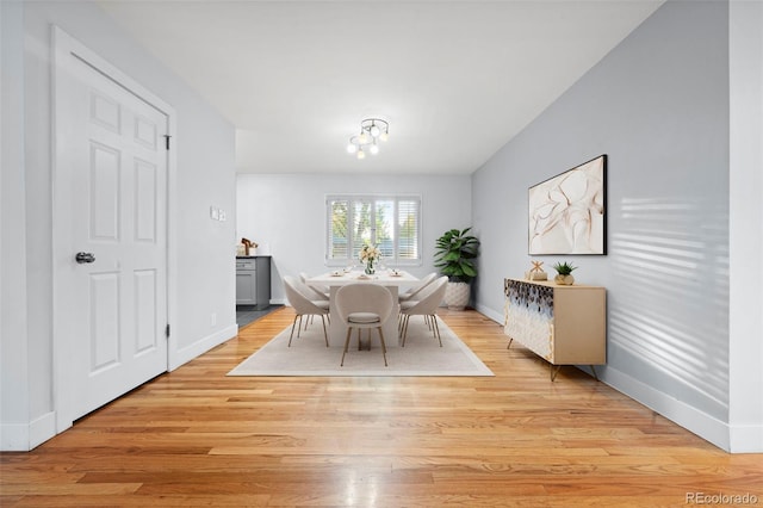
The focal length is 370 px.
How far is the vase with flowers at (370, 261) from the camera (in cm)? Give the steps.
Edges: (373, 245), (365, 273)
True size ≈ 35.9 cm
Apparent size = √((373 - 365)² + (273 - 245)²) = 29 px
Distance from the camera = focal length × true size / apparent size = 370 × 35.9 / 29 = 458.0 cm
